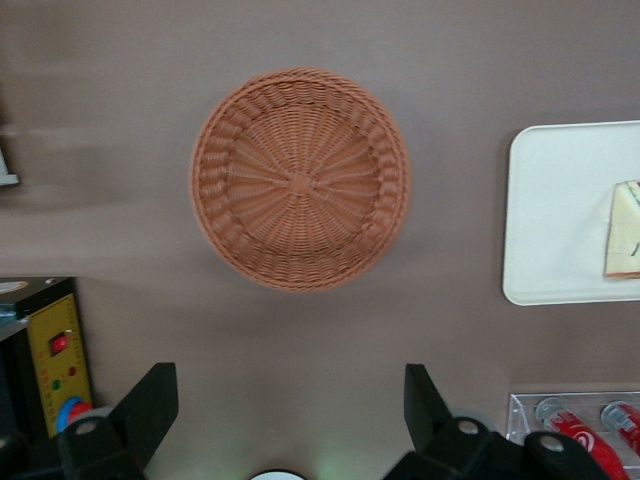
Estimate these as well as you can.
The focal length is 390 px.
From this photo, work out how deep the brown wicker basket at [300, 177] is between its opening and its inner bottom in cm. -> 4.8 centimetres
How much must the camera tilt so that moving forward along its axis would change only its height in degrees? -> 12°
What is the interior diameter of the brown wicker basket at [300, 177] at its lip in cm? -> 27.3 centimetres
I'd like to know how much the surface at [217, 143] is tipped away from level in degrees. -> 57°
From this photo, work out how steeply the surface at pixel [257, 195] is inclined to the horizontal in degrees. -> 2°
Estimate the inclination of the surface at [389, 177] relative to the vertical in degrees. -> 32°
